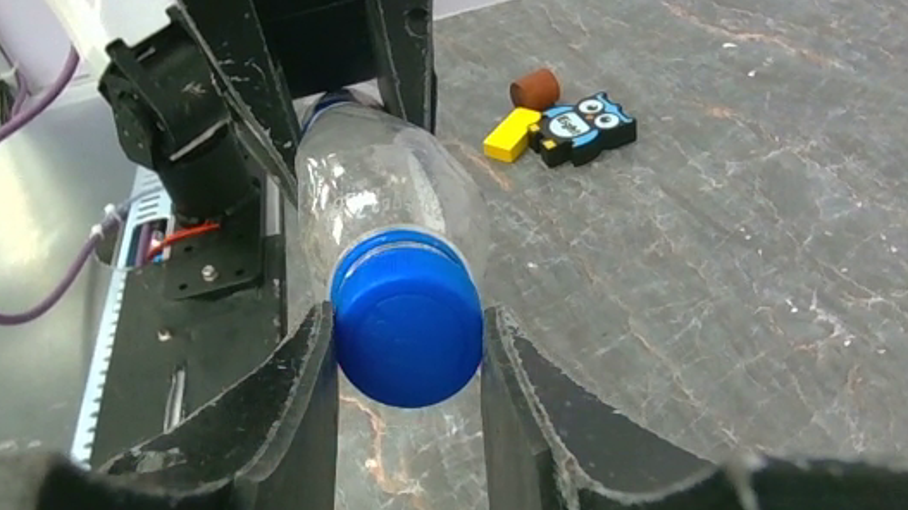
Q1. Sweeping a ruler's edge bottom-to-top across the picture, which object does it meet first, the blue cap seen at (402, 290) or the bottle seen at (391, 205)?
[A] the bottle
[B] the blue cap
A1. B

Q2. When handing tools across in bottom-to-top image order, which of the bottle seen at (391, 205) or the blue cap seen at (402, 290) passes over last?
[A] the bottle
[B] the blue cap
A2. A

